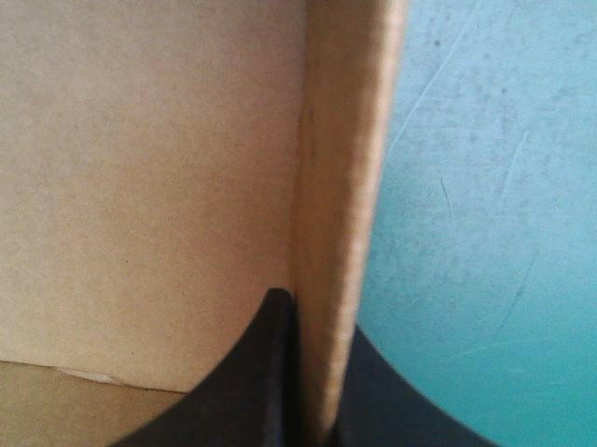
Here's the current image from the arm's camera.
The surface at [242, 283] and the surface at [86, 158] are 3in apart.
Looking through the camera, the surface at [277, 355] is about 3in away.
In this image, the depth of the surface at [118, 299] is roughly 7in.
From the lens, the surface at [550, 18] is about 7in away.
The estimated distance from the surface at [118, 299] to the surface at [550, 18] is 8in.
